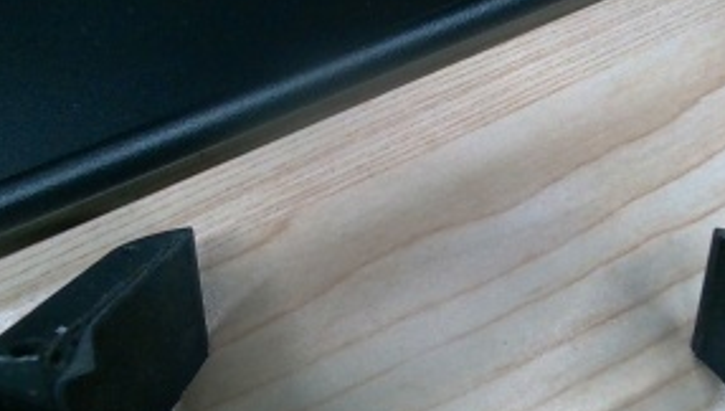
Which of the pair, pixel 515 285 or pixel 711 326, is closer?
pixel 711 326

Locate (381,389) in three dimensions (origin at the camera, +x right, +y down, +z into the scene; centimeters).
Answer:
(0.4, 4.0, 11.9)

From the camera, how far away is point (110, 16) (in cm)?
15.9

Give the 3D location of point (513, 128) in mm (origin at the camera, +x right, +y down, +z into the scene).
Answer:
(39, -20, 141)

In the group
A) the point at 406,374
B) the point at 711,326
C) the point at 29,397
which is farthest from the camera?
the point at 406,374

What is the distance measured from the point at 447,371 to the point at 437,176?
4.7 centimetres

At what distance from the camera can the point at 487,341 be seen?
122 millimetres

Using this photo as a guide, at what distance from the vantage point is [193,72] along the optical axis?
15.0 cm

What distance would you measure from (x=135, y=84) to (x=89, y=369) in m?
0.099

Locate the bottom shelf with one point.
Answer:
[239, 120]

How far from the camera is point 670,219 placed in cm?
13.0

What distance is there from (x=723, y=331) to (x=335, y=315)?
7.7cm

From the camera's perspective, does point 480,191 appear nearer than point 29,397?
No

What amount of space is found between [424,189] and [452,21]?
0.149ft

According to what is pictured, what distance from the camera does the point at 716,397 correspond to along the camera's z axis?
0.115 metres

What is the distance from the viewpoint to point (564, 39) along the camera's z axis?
15.2cm

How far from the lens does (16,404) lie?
6.4cm

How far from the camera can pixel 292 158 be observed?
0.141 meters
